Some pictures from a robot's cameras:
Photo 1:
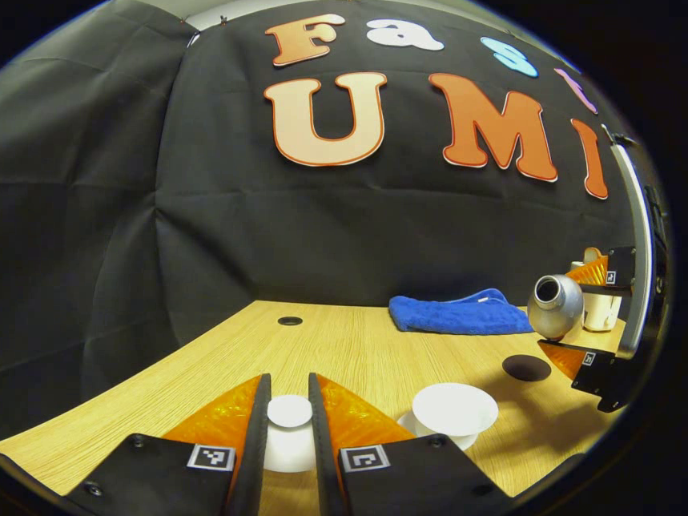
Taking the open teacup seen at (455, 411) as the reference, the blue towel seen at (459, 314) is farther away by 360 millimeters.
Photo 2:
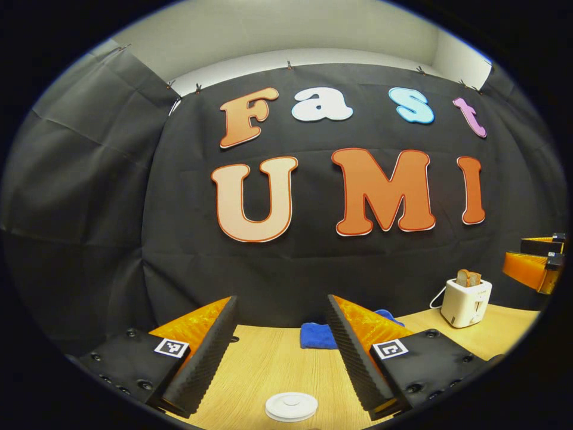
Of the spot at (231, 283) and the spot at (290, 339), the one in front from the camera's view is the spot at (290, 339).
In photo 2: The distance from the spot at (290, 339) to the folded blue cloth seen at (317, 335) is 101 millimeters.
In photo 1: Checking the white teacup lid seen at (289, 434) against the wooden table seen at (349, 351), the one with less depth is the white teacup lid.
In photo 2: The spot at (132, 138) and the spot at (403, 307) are 1327 millimeters apart.
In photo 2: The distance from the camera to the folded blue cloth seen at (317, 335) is 493 millimeters.
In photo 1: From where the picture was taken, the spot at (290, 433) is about 85 millimeters away.
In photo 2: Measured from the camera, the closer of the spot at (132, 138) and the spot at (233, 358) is the spot at (233, 358).
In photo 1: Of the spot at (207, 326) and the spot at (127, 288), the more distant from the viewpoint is the spot at (207, 326).
